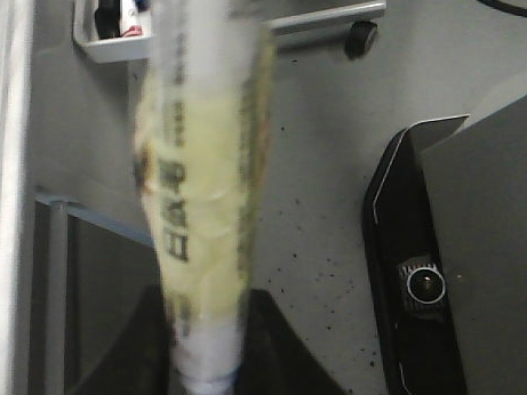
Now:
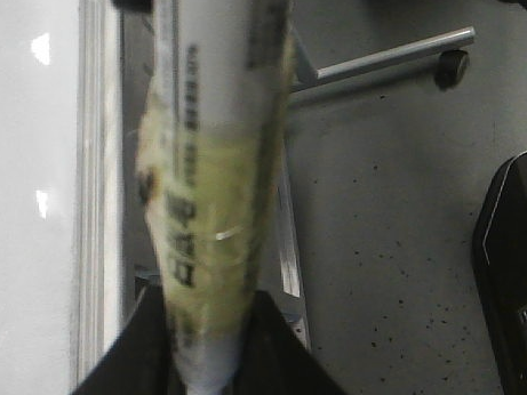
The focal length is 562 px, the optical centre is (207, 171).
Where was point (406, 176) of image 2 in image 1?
[310, 138]
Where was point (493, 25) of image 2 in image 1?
[402, 1]
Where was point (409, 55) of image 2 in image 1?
[324, 21]
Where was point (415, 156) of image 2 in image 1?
[320, 120]
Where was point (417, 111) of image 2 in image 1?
[327, 77]
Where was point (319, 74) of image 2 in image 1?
hidden
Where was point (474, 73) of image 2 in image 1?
[381, 45]
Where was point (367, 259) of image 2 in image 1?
[268, 215]
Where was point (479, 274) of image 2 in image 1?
[367, 233]
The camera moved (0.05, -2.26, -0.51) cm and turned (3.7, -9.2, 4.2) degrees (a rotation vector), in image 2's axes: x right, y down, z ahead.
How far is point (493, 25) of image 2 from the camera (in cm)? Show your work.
In image 1: (402, 1)
Lens distortion: small
Without the rotation = (402, 1) rotated by (-3.7, 9.2, -4.2) degrees = (492, 12)
Disparity in y = 12 - 25 = -13 px
Pixels from centre = 12 - 171 = -159 px
Depth = (focal length * move down - pixels from centre * move ahead) / disparity = (562 * (-2.26) - (-159) * (-0.51)) / (-13) = (-1270.12 - 81.09) / (-13) = -1351.21 / (-13) = 103.9 cm
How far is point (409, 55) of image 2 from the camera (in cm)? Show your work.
In image 1: (324, 21)
Lens distortion: small
Without the rotation = (324, 21) rotated by (-3.7, 9.2, -4.2) degrees = (409, 42)
Disparity in y = 42 - 55 = -13 px
Pixels from centre = 42 - 171 = -129 px
Depth = (focal length * move down - pixels from centre * move ahead) / disparity = (562 * (-2.26) - (-129) * (-0.51)) / (-13) = (-1270.12 - 65.79) / (-13) = -1335.91 / (-13) = 102.8 cm
